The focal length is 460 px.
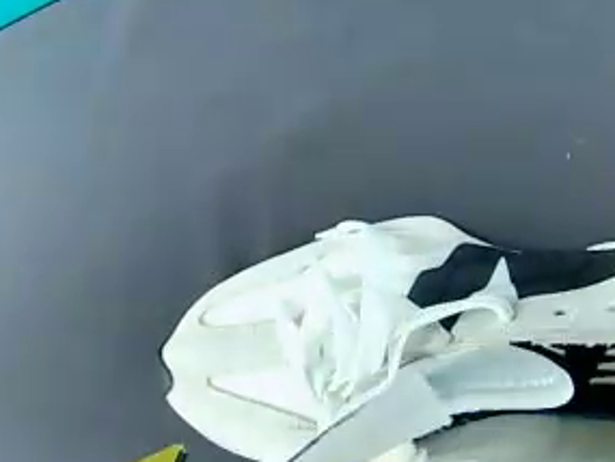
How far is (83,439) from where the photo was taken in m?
0.255

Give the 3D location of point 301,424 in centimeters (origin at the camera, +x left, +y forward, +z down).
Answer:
(0.1, 16.2, 7.3)

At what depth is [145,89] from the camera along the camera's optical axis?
0.256 m

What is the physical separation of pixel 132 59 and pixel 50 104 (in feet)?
0.238

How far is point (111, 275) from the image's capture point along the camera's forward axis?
254mm

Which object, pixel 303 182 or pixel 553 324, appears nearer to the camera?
pixel 553 324

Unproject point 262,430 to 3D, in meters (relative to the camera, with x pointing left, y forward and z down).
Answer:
(0.017, 0.170, 0.080)

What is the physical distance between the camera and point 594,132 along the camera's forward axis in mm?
199

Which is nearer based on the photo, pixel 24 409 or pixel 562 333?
pixel 562 333

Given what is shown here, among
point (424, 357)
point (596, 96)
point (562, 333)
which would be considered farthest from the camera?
point (596, 96)

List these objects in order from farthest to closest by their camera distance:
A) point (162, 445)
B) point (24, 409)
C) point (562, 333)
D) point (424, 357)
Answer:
point (24, 409) > point (162, 445) > point (424, 357) > point (562, 333)

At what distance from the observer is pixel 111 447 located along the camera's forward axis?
9.83 inches

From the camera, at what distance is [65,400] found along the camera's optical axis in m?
0.260

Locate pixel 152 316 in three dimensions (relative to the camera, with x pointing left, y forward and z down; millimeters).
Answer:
(88, 247, 48)

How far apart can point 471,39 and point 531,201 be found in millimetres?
88

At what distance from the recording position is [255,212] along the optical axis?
235mm

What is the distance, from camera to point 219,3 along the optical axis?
24.7 cm

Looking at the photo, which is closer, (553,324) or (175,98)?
(553,324)

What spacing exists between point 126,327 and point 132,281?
0.028m

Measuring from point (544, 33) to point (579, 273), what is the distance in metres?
0.144

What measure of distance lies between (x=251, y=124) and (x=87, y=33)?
0.149 m

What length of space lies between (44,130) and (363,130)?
215 mm

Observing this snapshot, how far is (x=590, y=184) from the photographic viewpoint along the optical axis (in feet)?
0.650
